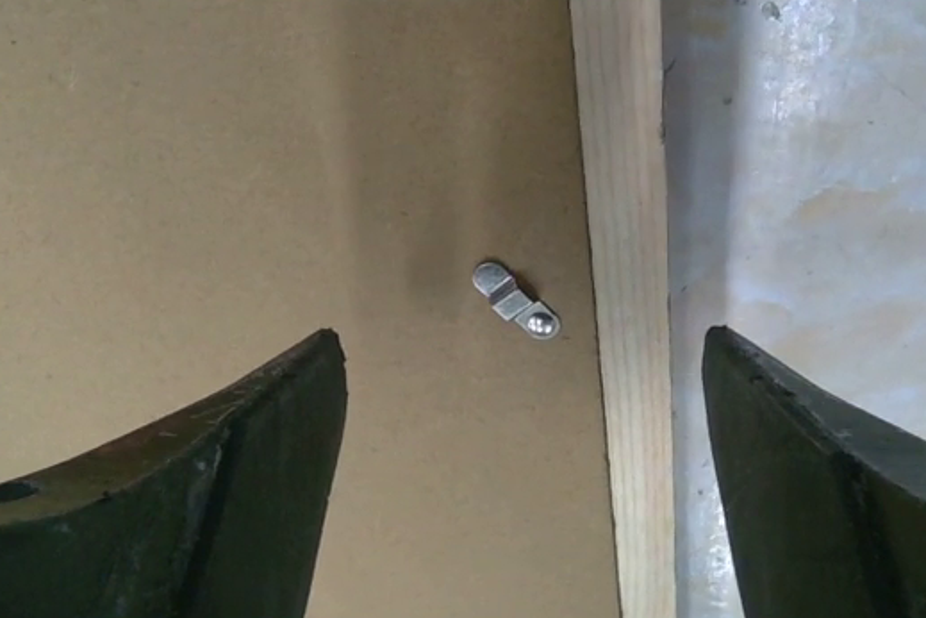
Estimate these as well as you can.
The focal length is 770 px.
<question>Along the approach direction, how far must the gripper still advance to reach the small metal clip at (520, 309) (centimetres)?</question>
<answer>It's 2.0cm.</answer>
